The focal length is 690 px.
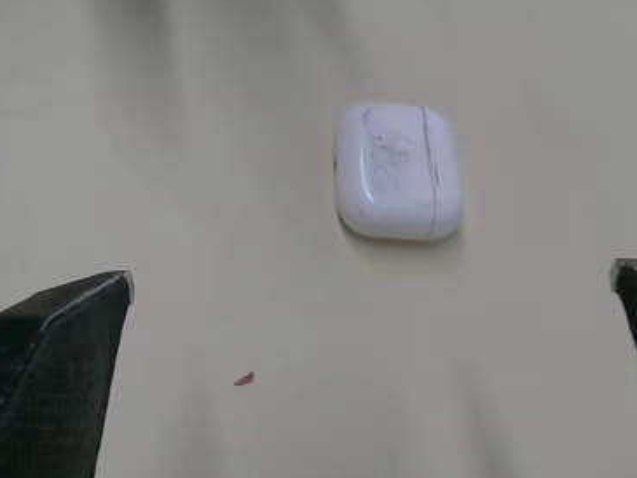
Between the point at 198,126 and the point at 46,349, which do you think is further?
the point at 198,126

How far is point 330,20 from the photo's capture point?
0.278 m

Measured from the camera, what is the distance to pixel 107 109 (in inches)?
9.27

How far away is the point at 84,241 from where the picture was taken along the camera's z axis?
212 millimetres

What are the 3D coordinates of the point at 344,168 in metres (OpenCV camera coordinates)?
(0.009, -0.025, 0.236)

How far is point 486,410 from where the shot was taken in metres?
0.216

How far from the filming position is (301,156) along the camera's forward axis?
0.245 m

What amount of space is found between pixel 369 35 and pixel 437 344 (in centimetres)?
13.2

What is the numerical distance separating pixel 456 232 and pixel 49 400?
19.0 centimetres

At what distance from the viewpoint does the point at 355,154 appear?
23.6cm

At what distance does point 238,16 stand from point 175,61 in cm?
3.5

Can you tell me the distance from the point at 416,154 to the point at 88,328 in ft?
0.559

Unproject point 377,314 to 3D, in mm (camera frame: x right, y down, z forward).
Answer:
(20, 25, 224)

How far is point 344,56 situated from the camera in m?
0.270

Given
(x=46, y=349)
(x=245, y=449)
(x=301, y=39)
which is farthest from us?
(x=301, y=39)

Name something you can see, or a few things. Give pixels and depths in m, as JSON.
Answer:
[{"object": "earbud case", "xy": [400, 170], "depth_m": 0.234}]

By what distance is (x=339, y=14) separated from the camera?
280 millimetres
